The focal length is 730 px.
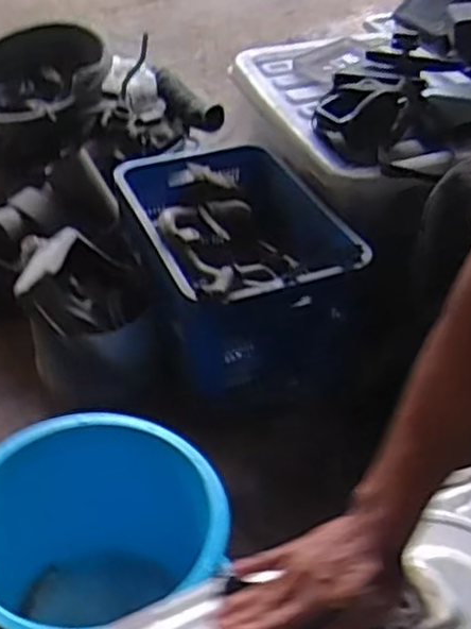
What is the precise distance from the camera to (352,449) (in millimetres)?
1568

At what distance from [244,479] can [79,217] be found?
0.726 metres

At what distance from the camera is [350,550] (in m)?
0.524

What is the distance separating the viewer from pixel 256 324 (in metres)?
1.454

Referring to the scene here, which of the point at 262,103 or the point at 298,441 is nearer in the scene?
the point at 298,441

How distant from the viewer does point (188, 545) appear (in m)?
1.190

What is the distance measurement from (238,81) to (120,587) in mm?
1353

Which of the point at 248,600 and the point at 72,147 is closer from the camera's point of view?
the point at 248,600

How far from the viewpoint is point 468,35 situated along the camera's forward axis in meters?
1.922

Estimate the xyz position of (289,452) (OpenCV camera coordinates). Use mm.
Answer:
(114, 291, 1543)

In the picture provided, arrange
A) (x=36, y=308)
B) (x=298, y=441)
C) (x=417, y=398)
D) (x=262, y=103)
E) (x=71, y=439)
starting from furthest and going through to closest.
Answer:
(x=262, y=103) > (x=298, y=441) > (x=36, y=308) > (x=71, y=439) > (x=417, y=398)

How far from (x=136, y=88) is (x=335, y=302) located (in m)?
1.131

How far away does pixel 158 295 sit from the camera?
1.449 meters

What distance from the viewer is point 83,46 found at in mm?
2205

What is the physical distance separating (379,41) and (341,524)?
1833 millimetres

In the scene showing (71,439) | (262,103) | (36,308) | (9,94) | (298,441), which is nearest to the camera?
(71,439)

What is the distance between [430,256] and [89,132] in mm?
986

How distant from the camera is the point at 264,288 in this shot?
1.363 m

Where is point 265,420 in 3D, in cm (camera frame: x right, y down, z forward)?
(6.3, 22.1, 152.2)

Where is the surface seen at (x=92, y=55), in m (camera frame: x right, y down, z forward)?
(-0.426, -0.763, 2.220)

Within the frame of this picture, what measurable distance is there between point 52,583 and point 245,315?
24.18 inches

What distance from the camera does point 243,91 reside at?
194.6 centimetres

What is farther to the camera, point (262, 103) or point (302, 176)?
point (262, 103)
